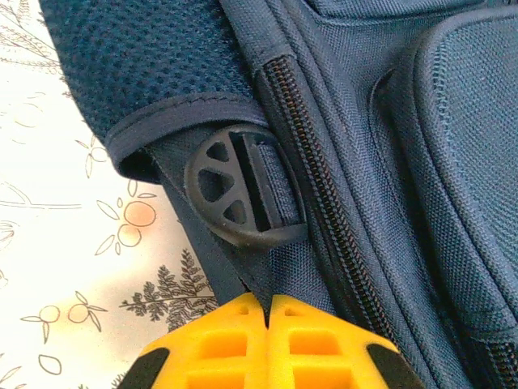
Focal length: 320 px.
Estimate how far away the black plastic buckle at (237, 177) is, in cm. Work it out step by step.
Actual span ≈ 3.0 cm
Edges: (221, 130), (262, 248)
Apparent span = √((262 - 221)² + (248 - 130)²) = 125 px
Depth = focal length · actual span / apparent span = 320 · 3.0 / 125 = 7.7 cm
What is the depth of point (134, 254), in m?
0.129
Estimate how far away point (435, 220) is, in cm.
8.4
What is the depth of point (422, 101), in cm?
8.6
